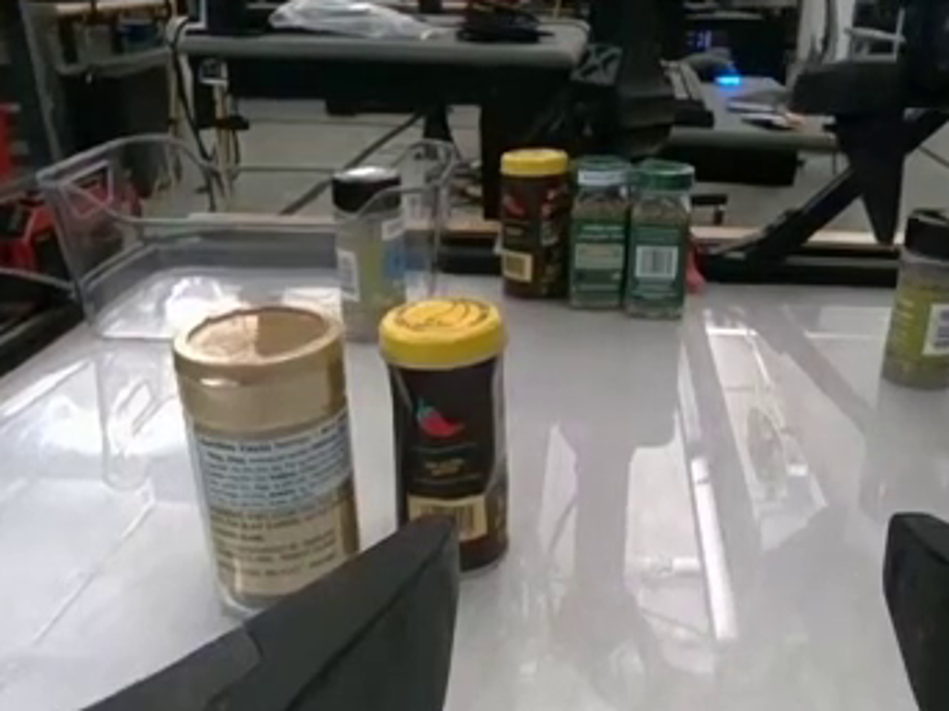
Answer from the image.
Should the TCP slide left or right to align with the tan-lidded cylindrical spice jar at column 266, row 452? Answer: left
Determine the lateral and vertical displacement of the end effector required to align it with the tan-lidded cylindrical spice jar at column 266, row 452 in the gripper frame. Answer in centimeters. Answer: left 12.5 cm, down 7.1 cm
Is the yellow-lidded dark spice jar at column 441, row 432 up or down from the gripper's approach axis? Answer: down
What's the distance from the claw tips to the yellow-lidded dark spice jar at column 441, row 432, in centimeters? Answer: 24.9 cm
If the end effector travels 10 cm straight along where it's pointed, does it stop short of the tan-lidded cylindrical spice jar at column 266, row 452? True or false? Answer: true
